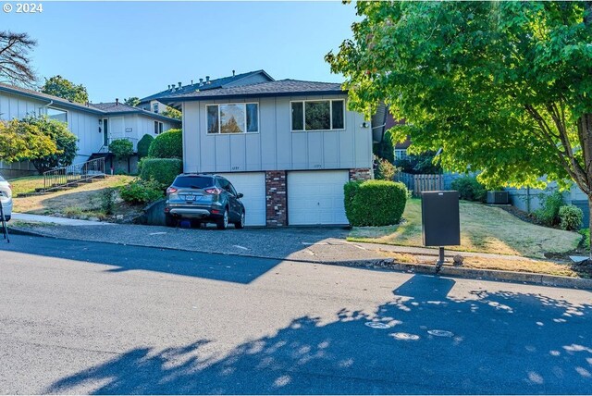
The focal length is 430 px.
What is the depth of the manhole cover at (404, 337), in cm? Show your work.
Opposite edges: (389, 335), (419, 338)
True size ≈ 31.1 cm
Apparent size = √((419 - 389)² + (338 - 335)²) = 30 px
Depth = focal length · true size / apparent size = 430 · 31.1 / 30 = 445.8 cm
